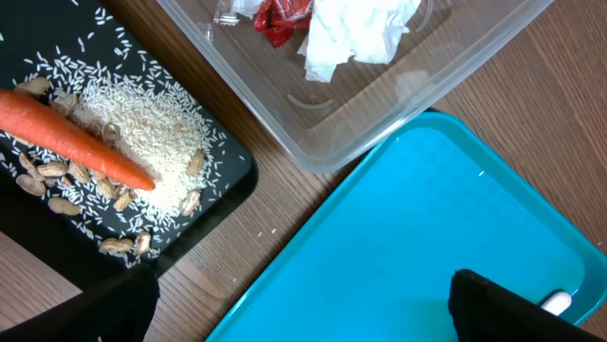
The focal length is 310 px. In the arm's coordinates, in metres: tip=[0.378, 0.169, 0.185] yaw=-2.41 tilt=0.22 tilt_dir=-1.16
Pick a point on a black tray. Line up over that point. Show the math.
Black tray: at (41, 24)
Going straight down, the gripper lands at: (288, 158)
Error right in the picture ≈ -0.191 m
Error up in the picture ≈ 0.107 m
Picture right, in the arm's axes = (cos(yaw), sin(yaw)) = (cos(-2.41), sin(-2.41)) = (-0.744, -0.668)
Picture up, in the arm's axes = (-sin(yaw), cos(yaw)) = (0.668, -0.744)
Move = error right × picture right + error up × picture up = -0.191 × (-0.744, -0.668) + 0.107 × (0.668, -0.744) = (0.214, 0.048) m
Target = tip + move = (0.378, 0.169) + (0.214, 0.048) = (0.592, 0.217) m
Distance to move = √(0.214² + 0.048²) = 0.219 m
Lined up already (within 0.02 m)? 0.219 ≥ 0.02, so no
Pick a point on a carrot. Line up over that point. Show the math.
Carrot: at (30, 120)
Going straight down, the gripper lands at: (288, 158)
Error right in the picture ≈ -0.191 m
Error up in the picture ≈ 0.036 m
Picture right, in the arm's axes = (cos(yaw), sin(yaw)) = (cos(-2.41), sin(-2.41)) = (-0.744, -0.668)
Picture up, in the arm's axes = (-sin(yaw), cos(yaw)) = (0.668, -0.744)
Move = error right × picture right + error up × picture up = -0.191 × (-0.744, -0.668) + 0.036 × (0.668, -0.744) = (0.166, 0.101) m
Target = tip + move = (0.378, 0.169) + (0.166, 0.101) = (0.544, 0.270) m
Distance to move = √(0.166² + 0.101²) = 0.194 m
Lined up already (within 0.02 m)? 0.194 ≥ 0.02, so no
